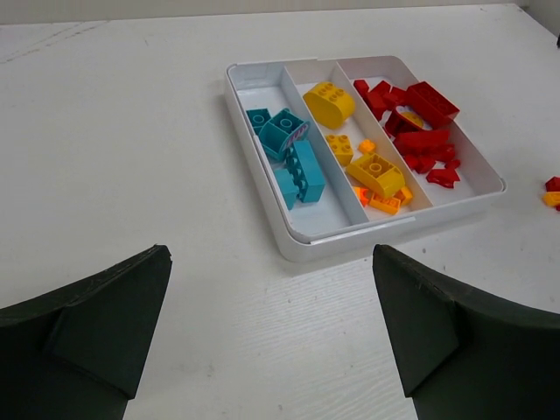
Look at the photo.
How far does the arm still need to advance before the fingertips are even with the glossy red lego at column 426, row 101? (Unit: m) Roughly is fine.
0.30 m forward.

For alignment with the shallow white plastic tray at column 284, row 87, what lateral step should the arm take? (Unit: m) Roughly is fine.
About 0.01 m right, I think.

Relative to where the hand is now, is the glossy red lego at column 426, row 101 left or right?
Going by the photo, right.

